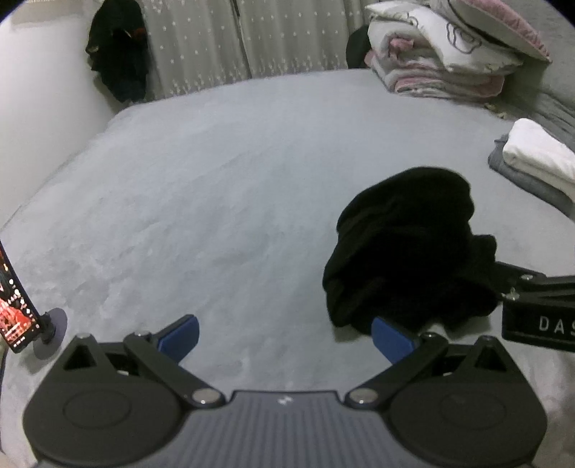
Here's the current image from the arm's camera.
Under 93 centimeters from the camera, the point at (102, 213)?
Yes.
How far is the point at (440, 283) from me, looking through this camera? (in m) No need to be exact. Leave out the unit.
0.18
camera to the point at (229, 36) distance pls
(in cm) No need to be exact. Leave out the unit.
145
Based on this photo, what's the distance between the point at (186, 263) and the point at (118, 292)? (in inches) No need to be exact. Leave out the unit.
4
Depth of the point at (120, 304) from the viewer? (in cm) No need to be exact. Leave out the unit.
26
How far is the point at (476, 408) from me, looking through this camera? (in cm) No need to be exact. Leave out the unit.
5
